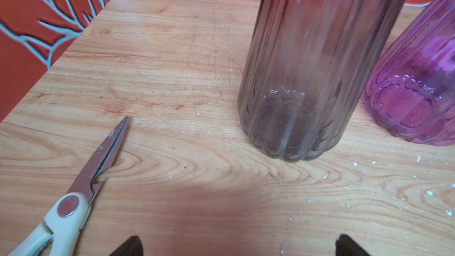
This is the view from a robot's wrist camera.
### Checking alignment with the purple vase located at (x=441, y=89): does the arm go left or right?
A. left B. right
B

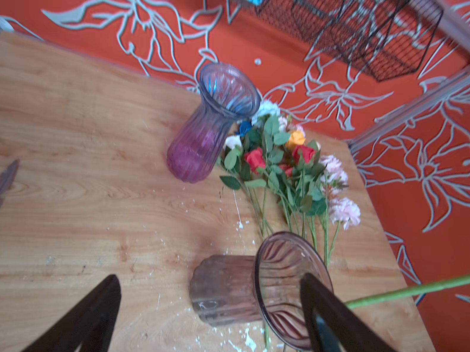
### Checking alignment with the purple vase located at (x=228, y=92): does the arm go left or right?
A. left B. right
B

